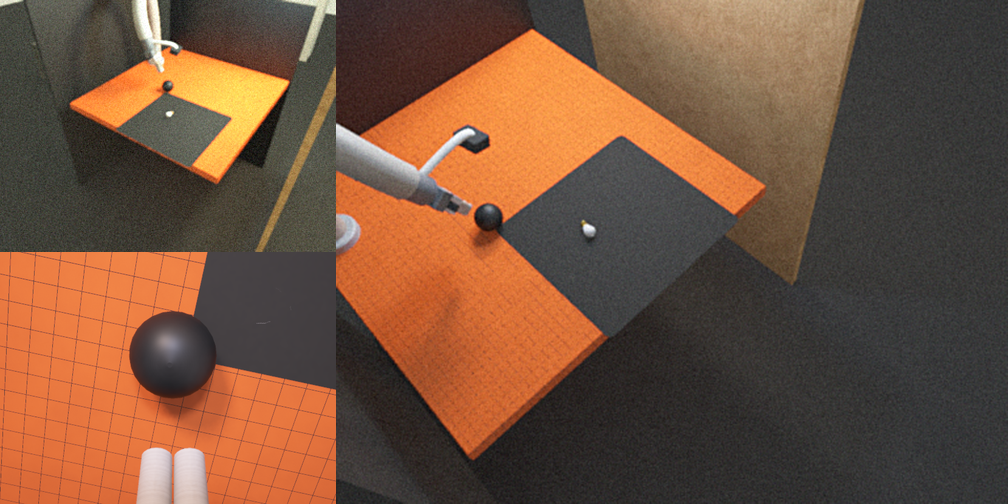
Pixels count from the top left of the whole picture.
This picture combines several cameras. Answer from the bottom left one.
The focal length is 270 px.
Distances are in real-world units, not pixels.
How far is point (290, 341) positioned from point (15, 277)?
20.7 cm

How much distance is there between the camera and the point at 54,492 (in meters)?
0.251

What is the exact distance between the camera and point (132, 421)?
0.226 metres

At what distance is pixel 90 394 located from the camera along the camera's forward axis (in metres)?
0.222

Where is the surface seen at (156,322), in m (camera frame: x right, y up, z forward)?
(-0.007, 0.033, 0.159)

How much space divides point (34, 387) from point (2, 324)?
2.10 inches

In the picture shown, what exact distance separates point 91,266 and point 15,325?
0.076m

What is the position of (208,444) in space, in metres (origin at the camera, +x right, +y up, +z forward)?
(0.034, -0.055, 0.226)

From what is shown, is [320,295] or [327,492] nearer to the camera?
[320,295]

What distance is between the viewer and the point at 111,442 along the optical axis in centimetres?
23.3

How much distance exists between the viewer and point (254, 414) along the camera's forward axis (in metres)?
0.216

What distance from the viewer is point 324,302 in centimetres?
18.9

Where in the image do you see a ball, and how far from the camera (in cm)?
[172, 354], 15.1 cm

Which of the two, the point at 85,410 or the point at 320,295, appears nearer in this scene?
the point at 320,295

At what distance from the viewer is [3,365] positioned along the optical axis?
22.1cm

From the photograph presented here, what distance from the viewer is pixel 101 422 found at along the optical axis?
0.750 feet

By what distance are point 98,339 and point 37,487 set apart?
149 mm
